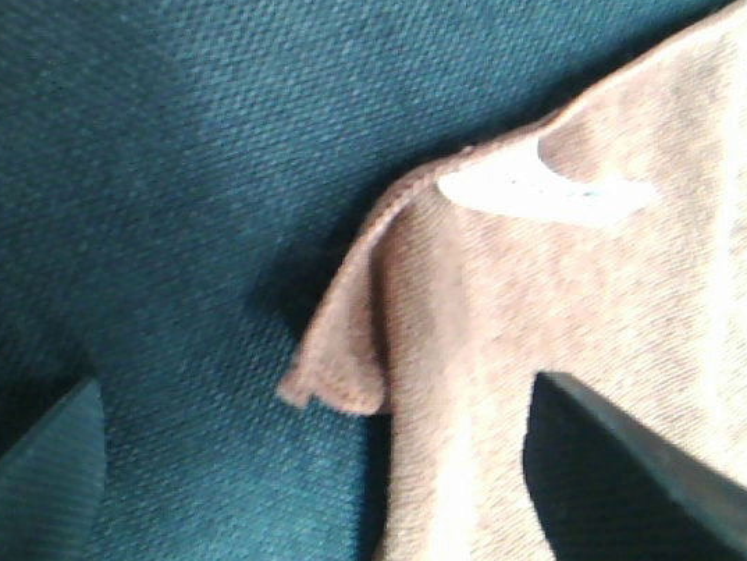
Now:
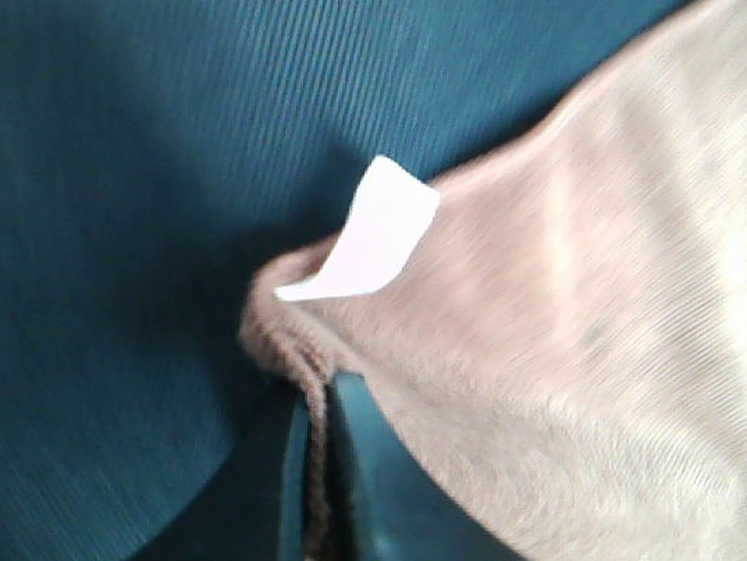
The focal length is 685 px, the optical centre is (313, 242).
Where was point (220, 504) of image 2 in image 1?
on the gripper
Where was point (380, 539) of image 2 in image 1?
on the gripper
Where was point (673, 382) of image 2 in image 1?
out of view
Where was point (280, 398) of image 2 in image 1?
on the gripper
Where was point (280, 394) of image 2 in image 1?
on the gripper
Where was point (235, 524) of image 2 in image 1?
on the gripper
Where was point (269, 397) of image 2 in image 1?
on the gripper
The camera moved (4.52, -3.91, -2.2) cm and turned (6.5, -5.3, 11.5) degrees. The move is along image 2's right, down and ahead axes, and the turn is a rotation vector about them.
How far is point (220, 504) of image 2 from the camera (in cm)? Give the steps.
Match in image 1: it moves with the camera, so can't triangulate
Depth by eye ≈ 7.7 cm
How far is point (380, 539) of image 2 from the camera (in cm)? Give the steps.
Match in image 1: it moves with the camera, so can't triangulate
Depth by eye ≈ 7.0 cm
